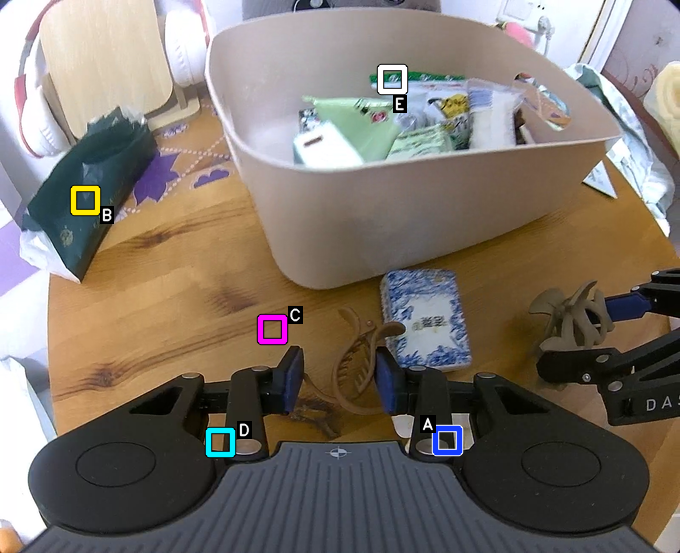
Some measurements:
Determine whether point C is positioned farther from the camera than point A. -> yes
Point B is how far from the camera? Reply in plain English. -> Looks like 20.1cm.
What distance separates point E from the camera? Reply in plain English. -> That's 24.0cm.
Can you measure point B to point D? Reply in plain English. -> Best guess: 22.3cm.
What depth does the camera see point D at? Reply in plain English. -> 16.2cm or so.
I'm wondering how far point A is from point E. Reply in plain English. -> Best guess: 27.9cm.
